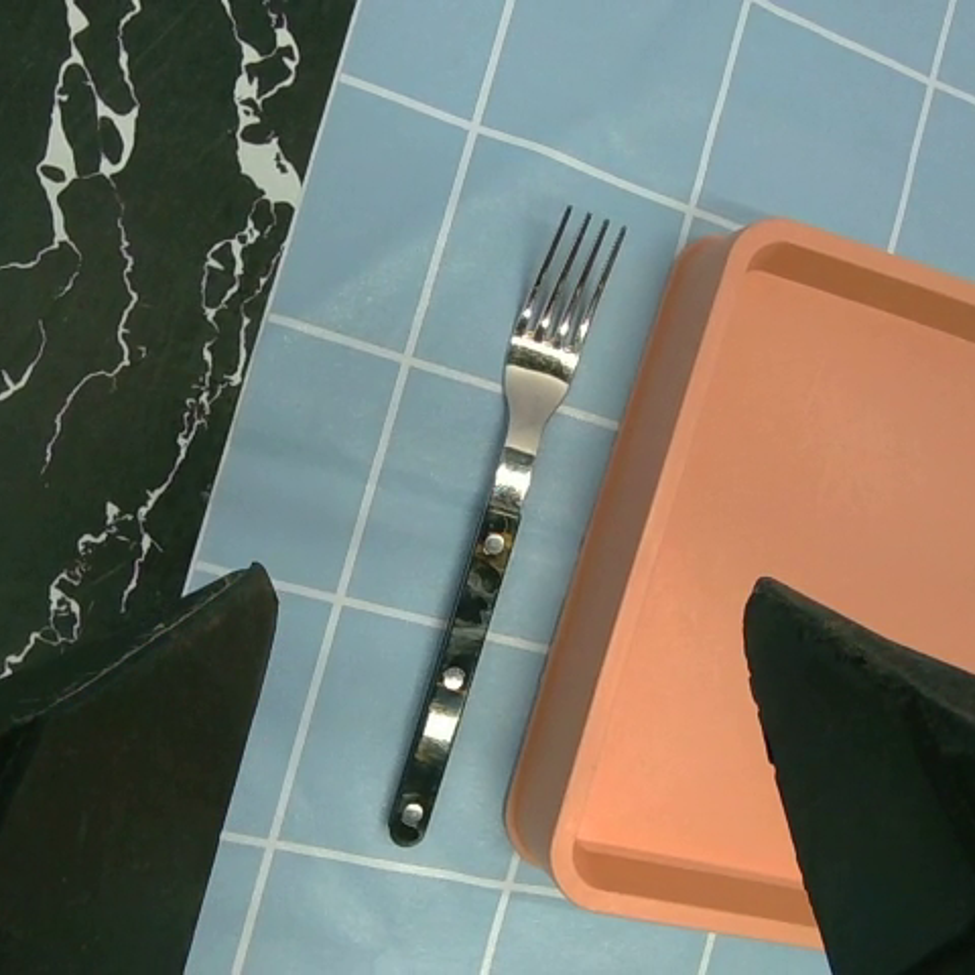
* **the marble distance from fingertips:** 19.8 centimeters.
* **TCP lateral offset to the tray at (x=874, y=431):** 13.0 centimeters right.
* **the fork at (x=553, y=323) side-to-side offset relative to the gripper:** 1.4 centimeters right.
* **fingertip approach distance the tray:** 11.8 centimeters.
